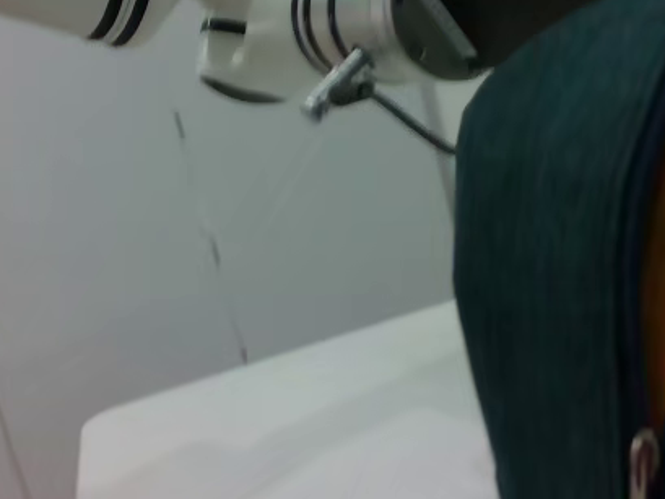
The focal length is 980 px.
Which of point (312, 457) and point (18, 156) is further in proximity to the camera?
point (18, 156)

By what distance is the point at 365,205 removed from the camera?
4.706 ft

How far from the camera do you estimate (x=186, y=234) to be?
141.5 cm

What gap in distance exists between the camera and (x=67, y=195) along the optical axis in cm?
138.4

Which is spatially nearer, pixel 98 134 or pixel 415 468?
pixel 415 468

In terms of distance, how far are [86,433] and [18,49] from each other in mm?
795

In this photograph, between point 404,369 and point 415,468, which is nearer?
point 415,468

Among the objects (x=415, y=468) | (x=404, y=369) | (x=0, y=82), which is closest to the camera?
(x=415, y=468)

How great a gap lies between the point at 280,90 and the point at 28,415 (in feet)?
3.64

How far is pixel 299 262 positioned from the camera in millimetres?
1443

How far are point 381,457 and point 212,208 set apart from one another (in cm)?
91.0

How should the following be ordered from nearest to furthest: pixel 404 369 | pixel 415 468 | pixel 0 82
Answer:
1. pixel 415 468
2. pixel 404 369
3. pixel 0 82

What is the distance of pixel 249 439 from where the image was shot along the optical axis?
1.997ft

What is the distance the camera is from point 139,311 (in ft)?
4.70

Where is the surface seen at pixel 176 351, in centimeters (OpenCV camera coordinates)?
(-22.9, 15.0, 145.3)

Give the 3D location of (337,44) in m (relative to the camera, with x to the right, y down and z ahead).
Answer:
(0.002, -0.084, 0.402)

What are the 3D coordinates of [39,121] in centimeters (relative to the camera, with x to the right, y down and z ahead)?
(-40.2, -17.7, 135.7)

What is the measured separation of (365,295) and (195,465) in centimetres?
89.0

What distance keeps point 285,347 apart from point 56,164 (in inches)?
16.59

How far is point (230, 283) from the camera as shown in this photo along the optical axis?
1439 mm

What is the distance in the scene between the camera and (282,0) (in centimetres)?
43.4

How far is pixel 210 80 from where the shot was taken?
1.622ft

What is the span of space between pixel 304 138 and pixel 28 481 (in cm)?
64.5
